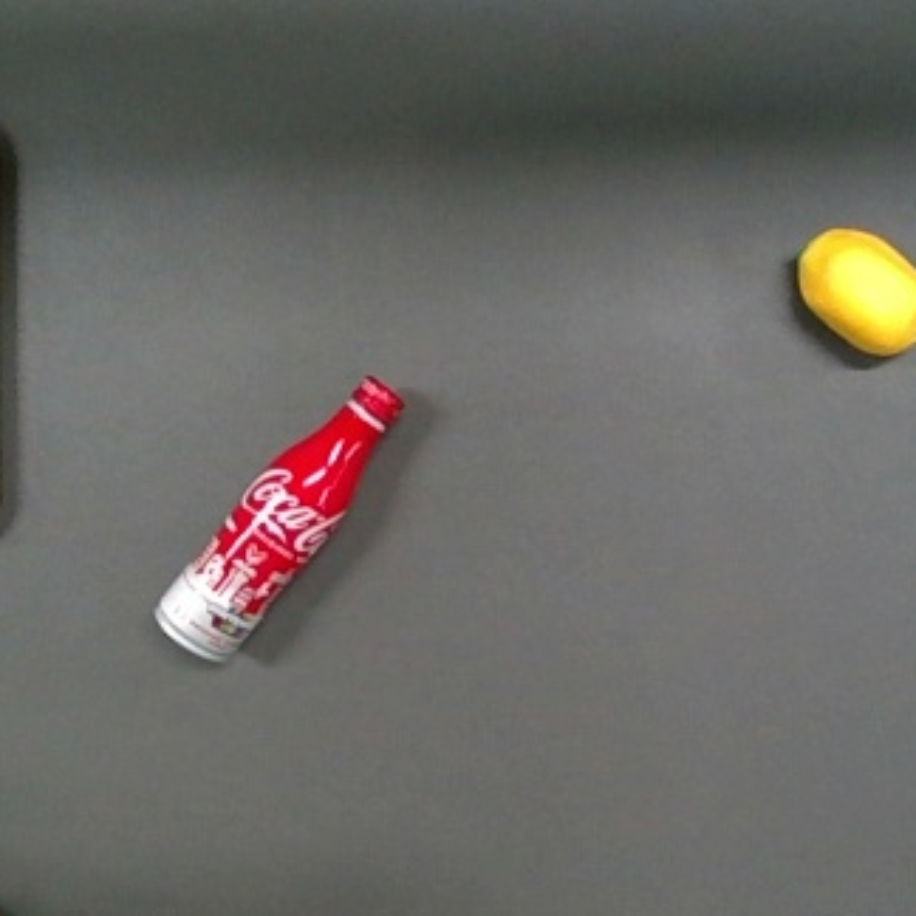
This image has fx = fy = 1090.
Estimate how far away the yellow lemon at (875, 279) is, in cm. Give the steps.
True size ≈ 5.6 cm
Opposite edges: (829, 326), (901, 254)
Size in the image = √((901 - 829)² + (326 - 254)²) = 102 px
Distance from the camera = focal length × true size / size in the image = 1090 × 5.6 / 102 = 59.8 cm
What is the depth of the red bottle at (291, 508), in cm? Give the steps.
True size ≈ 19.2 cm
Opposite edges: (181, 646), (388, 388)
Size in the image = √((388 - 181)² + (646 - 388)²) = 331 px
Distance from the camera = focal length × true size / size in the image = 1090 × 19.2 / 331 = 63.2 cm
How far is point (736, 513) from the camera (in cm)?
65.9
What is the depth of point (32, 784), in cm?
69.0
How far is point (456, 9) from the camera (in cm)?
64.6
